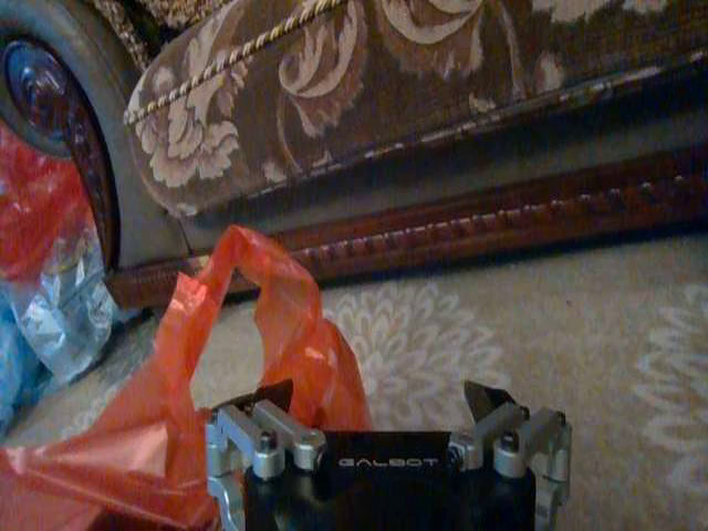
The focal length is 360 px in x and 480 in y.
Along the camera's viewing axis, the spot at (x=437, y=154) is 0.591 m out.
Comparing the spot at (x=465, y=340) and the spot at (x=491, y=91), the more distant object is the spot at (x=465, y=340).
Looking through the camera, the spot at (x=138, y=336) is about 0.966 m away.
